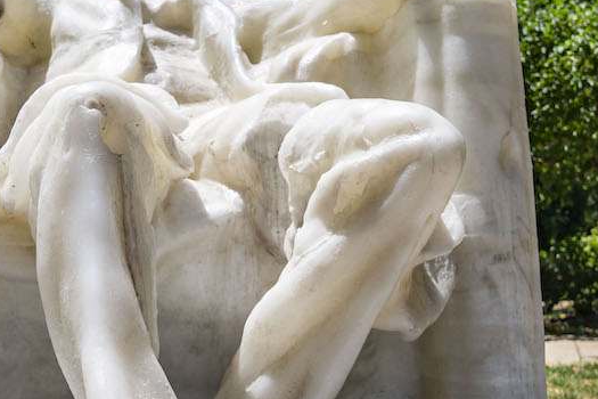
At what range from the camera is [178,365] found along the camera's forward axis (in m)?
2.79

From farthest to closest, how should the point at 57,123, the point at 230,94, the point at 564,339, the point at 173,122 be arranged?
the point at 564,339 → the point at 230,94 → the point at 173,122 → the point at 57,123

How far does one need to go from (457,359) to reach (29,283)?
1.28m

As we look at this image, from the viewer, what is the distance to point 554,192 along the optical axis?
41.1 ft

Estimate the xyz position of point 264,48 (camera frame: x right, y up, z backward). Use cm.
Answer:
(-12, 52, -354)

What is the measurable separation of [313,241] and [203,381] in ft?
2.07

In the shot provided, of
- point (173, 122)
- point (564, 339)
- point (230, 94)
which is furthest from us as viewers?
point (564, 339)

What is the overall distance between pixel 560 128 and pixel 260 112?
843 cm

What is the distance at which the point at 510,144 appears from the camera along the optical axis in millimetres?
3149

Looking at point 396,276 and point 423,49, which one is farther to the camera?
point 423,49

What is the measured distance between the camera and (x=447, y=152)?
2.38 metres

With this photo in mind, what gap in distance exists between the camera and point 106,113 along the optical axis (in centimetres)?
219

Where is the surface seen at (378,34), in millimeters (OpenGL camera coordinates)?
(256, 536, -3359)

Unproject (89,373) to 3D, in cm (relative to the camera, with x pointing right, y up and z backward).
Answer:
(-42, -34, -195)

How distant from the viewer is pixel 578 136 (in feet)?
36.1

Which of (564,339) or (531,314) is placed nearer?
(531,314)

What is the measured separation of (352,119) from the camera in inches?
97.9

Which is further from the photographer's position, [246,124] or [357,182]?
[246,124]

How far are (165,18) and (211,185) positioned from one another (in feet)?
3.12

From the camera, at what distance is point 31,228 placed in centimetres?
242

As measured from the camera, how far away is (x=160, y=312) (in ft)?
8.95

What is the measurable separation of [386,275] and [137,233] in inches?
24.3

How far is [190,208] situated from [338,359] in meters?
0.60
